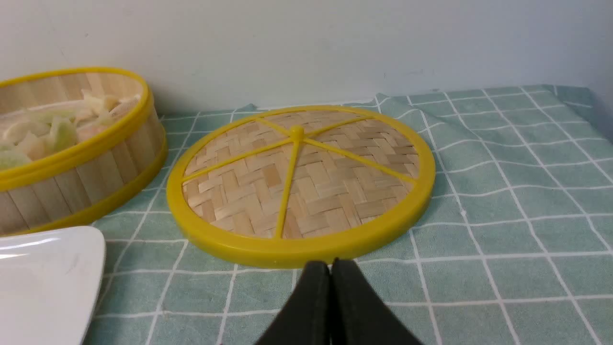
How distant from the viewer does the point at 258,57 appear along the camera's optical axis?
21.42 inches

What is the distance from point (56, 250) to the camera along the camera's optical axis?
355 mm

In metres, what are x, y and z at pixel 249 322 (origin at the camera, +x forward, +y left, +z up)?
(0.296, 0.045, -0.097)

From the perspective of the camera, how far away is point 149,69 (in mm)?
556

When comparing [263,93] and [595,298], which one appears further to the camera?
[263,93]

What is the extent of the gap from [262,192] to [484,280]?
0.188 meters

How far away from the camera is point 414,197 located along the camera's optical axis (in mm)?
367

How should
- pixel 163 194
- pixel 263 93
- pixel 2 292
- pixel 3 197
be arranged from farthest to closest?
pixel 263 93
pixel 163 194
pixel 3 197
pixel 2 292

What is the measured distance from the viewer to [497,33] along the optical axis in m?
0.523

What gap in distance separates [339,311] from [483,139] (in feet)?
1.336

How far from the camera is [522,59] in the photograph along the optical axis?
0.540 meters

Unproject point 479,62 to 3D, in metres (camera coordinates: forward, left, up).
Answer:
(0.544, -0.204, 0.147)

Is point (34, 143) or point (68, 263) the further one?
point (34, 143)

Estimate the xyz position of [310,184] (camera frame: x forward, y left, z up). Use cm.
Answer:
(37.4, 0.5, -0.3)

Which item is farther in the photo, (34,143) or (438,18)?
(438,18)

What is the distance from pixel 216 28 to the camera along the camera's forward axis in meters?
0.524

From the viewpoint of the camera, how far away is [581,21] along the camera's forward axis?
513 mm

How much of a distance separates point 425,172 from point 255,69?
27.4 cm

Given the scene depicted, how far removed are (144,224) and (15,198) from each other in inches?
4.06

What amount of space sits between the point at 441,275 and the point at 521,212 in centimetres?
10.0

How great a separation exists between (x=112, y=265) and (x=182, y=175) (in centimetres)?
11.0

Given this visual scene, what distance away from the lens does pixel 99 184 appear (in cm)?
40.0

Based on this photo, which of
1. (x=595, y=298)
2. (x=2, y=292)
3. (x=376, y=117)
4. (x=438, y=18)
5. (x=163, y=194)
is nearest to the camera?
(x=595, y=298)
